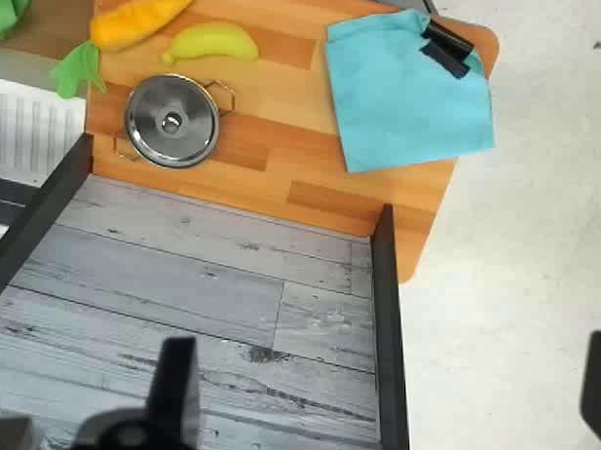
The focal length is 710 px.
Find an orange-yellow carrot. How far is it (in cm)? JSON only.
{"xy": [140, 19], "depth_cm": 68.6}
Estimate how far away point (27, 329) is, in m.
0.561
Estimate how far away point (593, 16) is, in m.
1.172
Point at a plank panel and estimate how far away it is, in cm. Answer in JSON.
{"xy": [216, 311], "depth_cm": 63.2}
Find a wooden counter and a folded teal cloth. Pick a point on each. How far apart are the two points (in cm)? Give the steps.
Wooden counter: pixel (283, 116), depth ~ 74.9 cm
Folded teal cloth: pixel (404, 101), depth ~ 70.8 cm
Gap in the image plane ~ 11.9 cm
Depth gap = 74.9 - 70.8 = 4.1 cm
Distance = sqrt(gap in the image plane**2 + depth gap**2) = sqrt(11.9**2 + 4.1**2) = 12.6 cm
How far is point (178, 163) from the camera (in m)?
0.758
